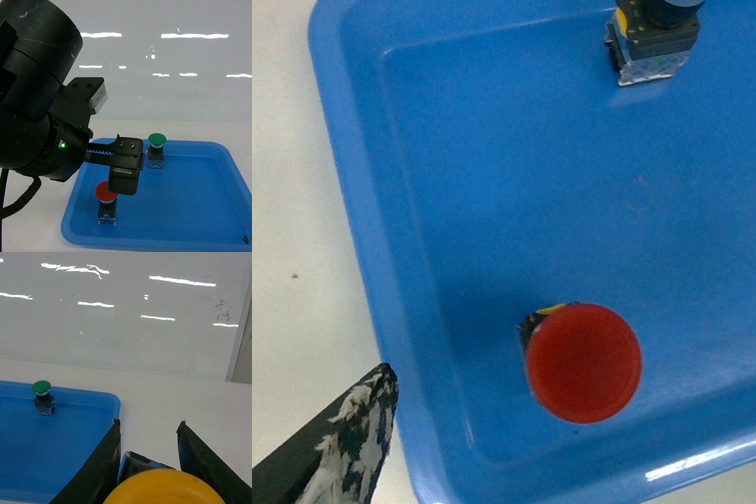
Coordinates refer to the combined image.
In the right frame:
How far must the arm move sideways so the gripper is aligned with the shallow blue tray @ (393,333)? Roughly is fine.
=> Left by 72 millimetres.
How much space is there between your fingertips and the red button @ (582,361)? Roughly is fine.
=> 49 millimetres.
Robot self-check: advance 200 millimetres in gripper direction; still short of the shallow blue tray @ (393,333)? Reply YES or NO.
=> NO.
